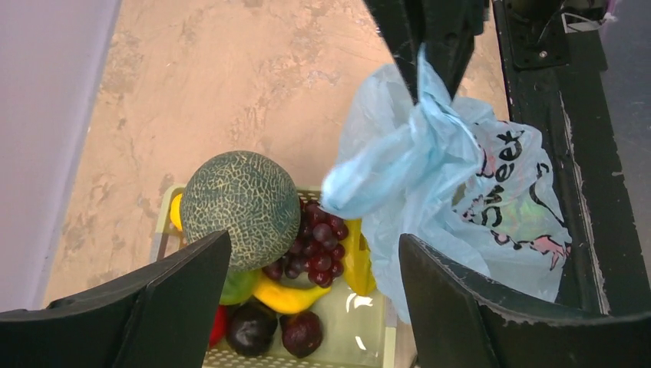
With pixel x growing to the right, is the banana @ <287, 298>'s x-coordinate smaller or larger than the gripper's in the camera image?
smaller

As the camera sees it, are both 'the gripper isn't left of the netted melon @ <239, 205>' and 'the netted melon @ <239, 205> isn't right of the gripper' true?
yes

